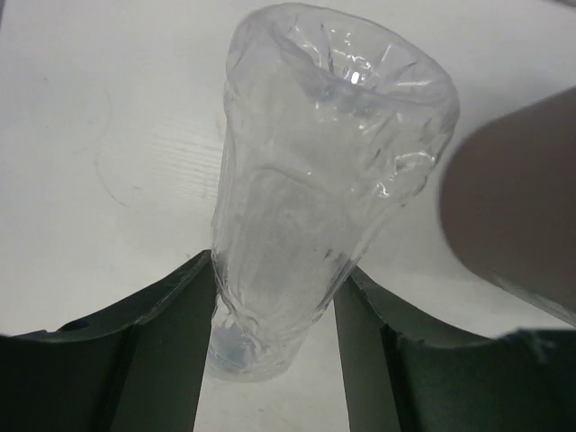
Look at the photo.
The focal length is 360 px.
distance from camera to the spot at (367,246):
31.4 centimetres.
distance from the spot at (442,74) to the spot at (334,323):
23.8 centimetres.
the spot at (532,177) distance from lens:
19.6 centimetres.
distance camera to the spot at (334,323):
32.0 centimetres.
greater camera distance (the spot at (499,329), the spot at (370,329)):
The spot at (499,329).
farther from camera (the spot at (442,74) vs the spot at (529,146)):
The spot at (442,74).
